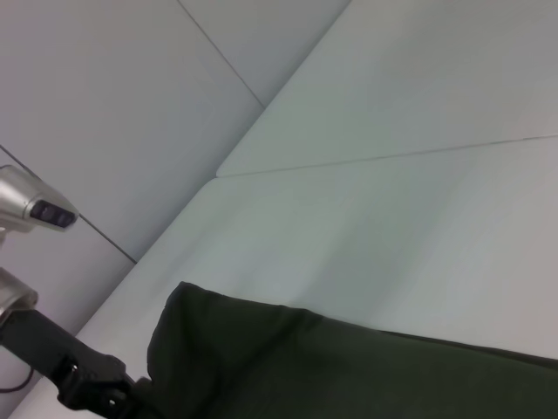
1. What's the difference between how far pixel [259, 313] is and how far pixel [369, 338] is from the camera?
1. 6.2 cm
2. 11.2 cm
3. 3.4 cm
2
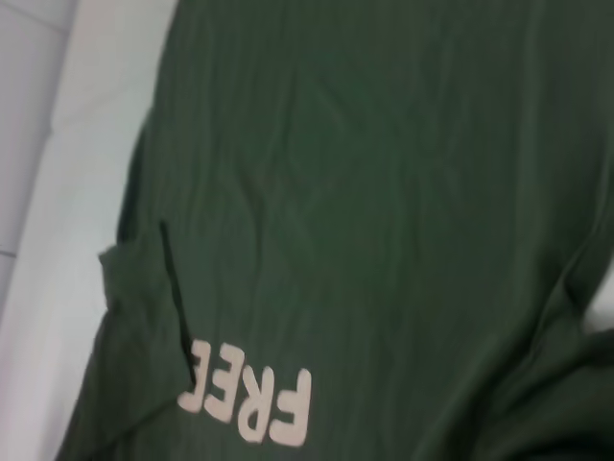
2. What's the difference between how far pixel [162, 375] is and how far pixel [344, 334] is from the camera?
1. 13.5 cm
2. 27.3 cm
1
